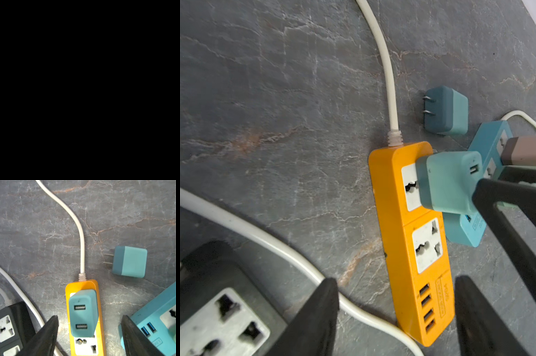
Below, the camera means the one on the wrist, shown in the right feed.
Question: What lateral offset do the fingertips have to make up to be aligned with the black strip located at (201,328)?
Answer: The lateral shift required before the jaws line up with the black strip located at (201,328) is 8.1 centimeters to the left.

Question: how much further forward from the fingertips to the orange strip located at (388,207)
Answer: To be level with the orange strip located at (388,207), the gripper must still advance 8.9 centimeters.

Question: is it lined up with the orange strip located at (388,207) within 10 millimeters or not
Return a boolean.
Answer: false

